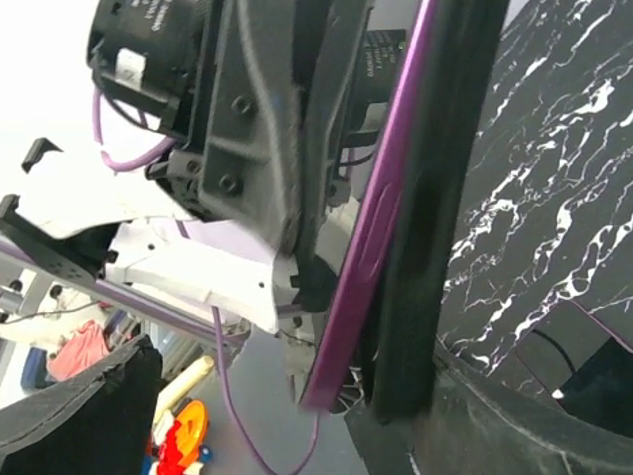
Estimate the distance between the camera and the surface at (517,129). Reply in plain English.
Answer:
The camera depth at the surface at (517,129) is 64.9 cm.
How far does the surface at (160,420) lie from the point of view of this shot? Reply in plain English.
Answer:
The depth of the surface at (160,420) is 97.3 cm.
How far from the camera would you say the surface at (31,7) is? Reply in plain English.
Answer:
The distance between the lens and the surface at (31,7) is 65.4 cm.
Depth reading at the surface at (180,109)? Reply in plain English.
Answer:
From where the picture was taken, the surface at (180,109) is about 29.4 cm away.
Which has the larger distance to the camera, the surface at (164,436) or the surface at (449,384)? Reply in plain English.
Answer:
Of the surface at (164,436) and the surface at (449,384), the camera is farther from the surface at (164,436).
Could you estimate how far the surface at (472,235) is from the camera? Reply in plain English.
Answer:
The surface at (472,235) lies at roughly 62.1 cm from the camera.
Please give distance of the surface at (180,109) from the surface at (160,420). Reply in plain English.
Answer:
The actual distance between the surface at (180,109) and the surface at (160,420) is close to 82.7 cm.
